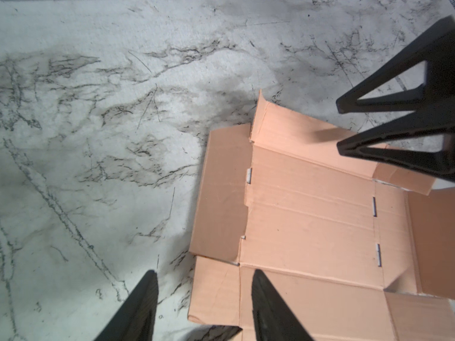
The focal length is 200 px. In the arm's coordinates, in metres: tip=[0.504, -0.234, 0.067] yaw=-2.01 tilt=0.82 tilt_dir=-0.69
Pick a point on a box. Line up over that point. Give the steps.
Box: pixel (356, 240)
Where the gripper would land: (181, 266)
Offset right in the picture ≈ 0.172 m
Offset up in the picture ≈ 0.015 m
Picture right, in the arm's axes = (cos(yaw), sin(yaw)) = (cos(-2.01), sin(-2.01)) = (-0.425, -0.905)
Picture up, in the arm's axes = (-sin(yaw), cos(yaw)) = (0.905, -0.425)
Move = offset right × picture right + offset up × picture up = 0.172 × (-0.425, -0.905) + 0.015 × (0.905, -0.425) = (-0.060, -0.162) m
Target = tip + move = (0.504, -0.234) + (-0.060, -0.162) = (0.444, -0.396) m
Distance to move = √((-0.060)² + (-0.162)²) = 0.173 m
Lined up already (within 0.02 m)? 0.173 ≥ 0.02, so no
